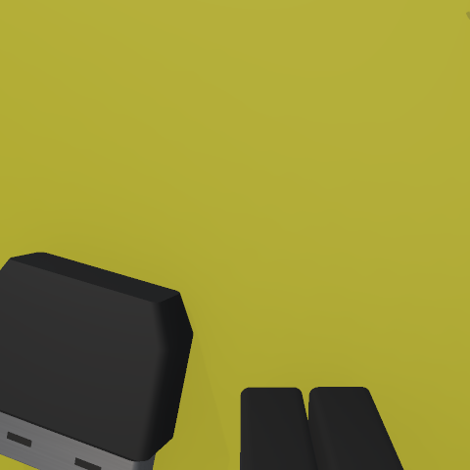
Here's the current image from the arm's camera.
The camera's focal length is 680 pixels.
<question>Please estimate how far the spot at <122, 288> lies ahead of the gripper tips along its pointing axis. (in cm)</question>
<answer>1</answer>
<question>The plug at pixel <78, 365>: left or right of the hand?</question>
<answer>left</answer>
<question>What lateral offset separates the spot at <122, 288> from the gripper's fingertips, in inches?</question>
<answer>left 1</answer>
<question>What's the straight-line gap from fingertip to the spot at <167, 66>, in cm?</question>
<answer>6</answer>
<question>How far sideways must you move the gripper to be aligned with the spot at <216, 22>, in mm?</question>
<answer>left 12</answer>
